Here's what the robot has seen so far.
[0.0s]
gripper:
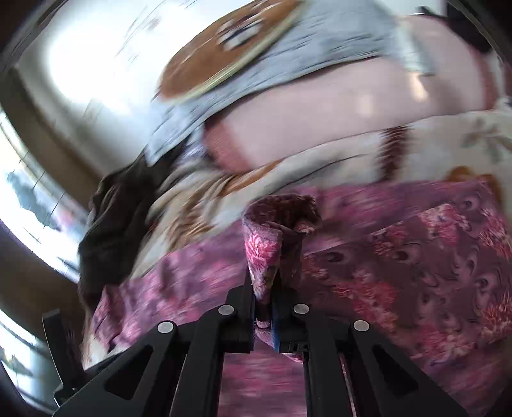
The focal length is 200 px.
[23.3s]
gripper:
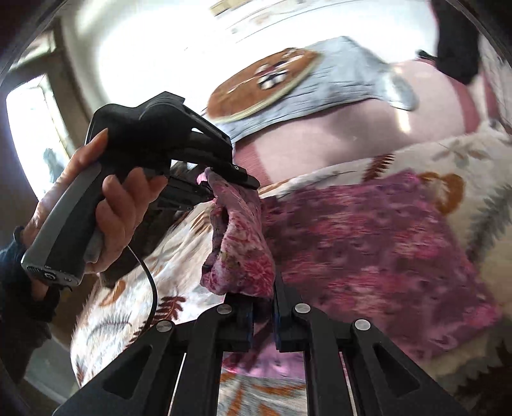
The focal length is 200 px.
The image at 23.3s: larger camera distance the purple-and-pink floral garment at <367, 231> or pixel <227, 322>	the purple-and-pink floral garment at <367, 231>
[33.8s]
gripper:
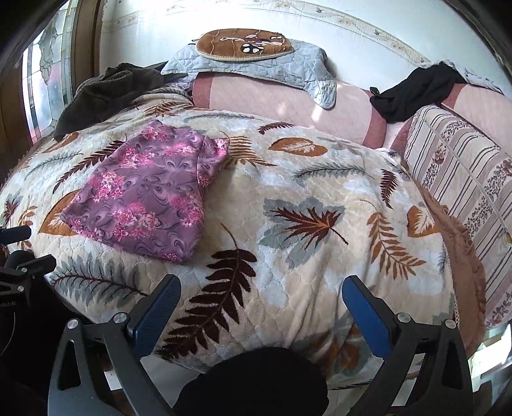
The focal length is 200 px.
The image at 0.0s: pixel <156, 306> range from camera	25 cm
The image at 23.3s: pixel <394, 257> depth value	17 cm
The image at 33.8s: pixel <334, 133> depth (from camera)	64 cm
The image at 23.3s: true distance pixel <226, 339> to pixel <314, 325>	3 cm
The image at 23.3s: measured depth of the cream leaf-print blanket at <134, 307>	31 cm
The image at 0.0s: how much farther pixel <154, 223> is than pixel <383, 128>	16 cm
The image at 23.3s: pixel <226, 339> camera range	6 cm
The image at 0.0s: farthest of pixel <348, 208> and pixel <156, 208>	pixel <156, 208>
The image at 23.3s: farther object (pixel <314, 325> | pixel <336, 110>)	pixel <336, 110>
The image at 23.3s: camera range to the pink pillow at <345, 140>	42 cm
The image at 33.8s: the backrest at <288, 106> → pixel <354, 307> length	69 cm
